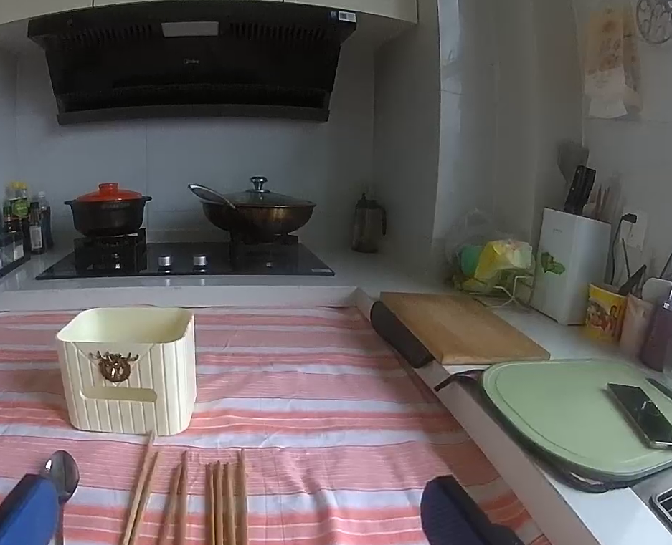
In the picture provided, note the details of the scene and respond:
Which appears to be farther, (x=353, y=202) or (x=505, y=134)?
(x=353, y=202)

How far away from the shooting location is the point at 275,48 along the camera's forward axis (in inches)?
47.83

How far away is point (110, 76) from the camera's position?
111.9 cm

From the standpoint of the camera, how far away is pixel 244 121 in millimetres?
1420

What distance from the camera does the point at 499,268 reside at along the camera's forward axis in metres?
0.960

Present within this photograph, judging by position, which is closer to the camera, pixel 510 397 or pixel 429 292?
pixel 510 397

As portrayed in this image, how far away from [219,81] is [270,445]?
1.121m

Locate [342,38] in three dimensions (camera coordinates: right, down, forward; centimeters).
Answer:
(5.4, -69.3, 117.5)

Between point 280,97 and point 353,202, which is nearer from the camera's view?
point 280,97

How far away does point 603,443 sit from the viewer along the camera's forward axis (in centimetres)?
42.4

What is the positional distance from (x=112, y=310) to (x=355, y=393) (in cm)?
37.1

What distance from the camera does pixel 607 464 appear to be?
0.383 metres

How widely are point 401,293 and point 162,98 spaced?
0.940m

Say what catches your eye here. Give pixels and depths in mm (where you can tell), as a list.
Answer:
- chopsticks (181,543): 314 mm
- wooden cutting board (457,326): 753 mm
- phone (647,417)
- spoons (59,517)

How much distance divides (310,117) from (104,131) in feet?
2.259

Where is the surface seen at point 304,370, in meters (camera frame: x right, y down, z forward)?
(-0.049, 0.155, 0.684)

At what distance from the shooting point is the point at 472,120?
1096mm

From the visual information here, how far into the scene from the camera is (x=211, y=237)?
1.466 metres
